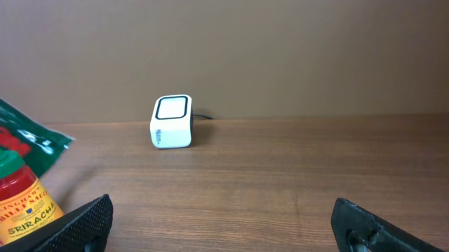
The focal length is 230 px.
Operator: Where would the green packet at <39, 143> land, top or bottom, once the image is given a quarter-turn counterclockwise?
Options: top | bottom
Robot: bottom
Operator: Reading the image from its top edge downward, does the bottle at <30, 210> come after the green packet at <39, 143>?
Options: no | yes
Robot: yes
